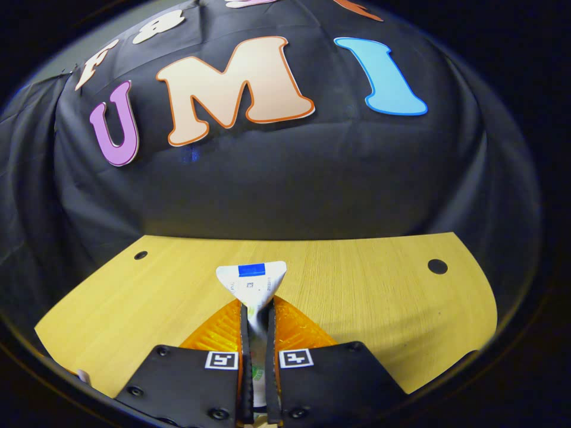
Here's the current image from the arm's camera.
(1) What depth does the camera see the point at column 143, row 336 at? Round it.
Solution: It's about 21 centimeters away.
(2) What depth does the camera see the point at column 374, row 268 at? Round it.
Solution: It's about 37 centimeters away.
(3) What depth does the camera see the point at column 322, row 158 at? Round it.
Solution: It's about 40 centimeters away.
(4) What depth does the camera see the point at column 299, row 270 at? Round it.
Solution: It's about 41 centimeters away.
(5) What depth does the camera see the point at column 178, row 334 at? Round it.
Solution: It's about 24 centimeters away.
